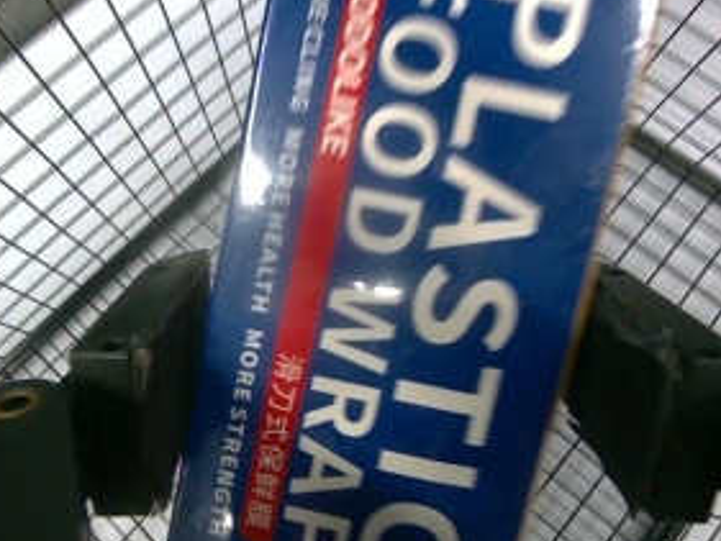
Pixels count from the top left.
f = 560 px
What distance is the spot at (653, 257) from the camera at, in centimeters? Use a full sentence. From the viewpoint of this photo, the spot at (653, 257) is 21.6 cm away.
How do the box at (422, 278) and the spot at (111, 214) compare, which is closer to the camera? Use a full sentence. Of the box at (422, 278) and the spot at (111, 214), the camera is closer to the box at (422, 278).
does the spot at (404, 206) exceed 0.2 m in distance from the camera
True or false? false
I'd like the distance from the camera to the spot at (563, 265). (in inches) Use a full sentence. The z-distance from the camera to the spot at (563, 265) is 3.1 in.
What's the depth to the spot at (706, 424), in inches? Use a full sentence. Along the camera's viewing axis, the spot at (706, 424) is 2.8 in out.
